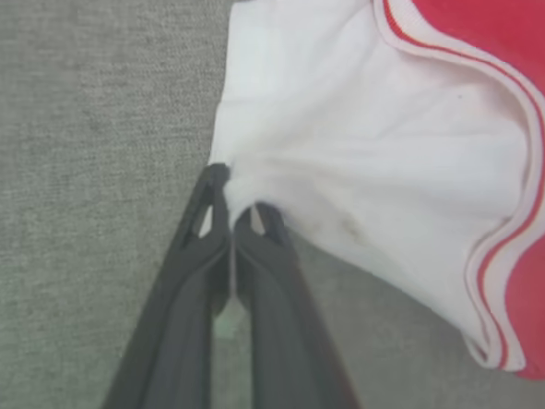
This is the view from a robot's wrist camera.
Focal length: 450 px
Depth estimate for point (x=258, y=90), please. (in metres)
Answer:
Close to 0.145 m.
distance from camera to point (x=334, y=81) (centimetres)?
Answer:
Around 14.6 cm.
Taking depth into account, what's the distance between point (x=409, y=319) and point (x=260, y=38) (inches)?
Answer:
About 4.1 in, straight-line.
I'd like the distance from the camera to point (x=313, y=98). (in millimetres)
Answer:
It's about 143 mm away.
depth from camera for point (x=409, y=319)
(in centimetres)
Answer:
Close to 15.2 cm.
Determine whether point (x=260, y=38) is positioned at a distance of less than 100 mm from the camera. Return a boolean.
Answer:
false
